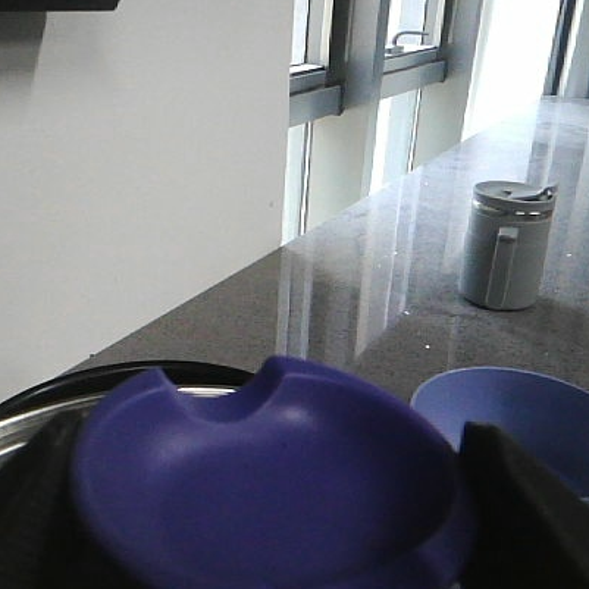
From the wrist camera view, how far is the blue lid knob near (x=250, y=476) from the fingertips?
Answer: 0.5 inches.
